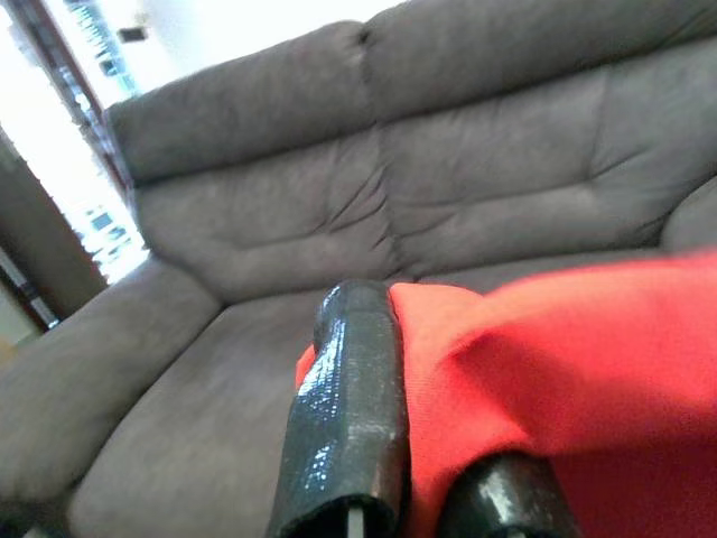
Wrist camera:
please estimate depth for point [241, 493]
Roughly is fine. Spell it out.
sixty centimetres
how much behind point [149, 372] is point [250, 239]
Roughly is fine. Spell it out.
fourteen centimetres
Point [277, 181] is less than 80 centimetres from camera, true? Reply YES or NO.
NO
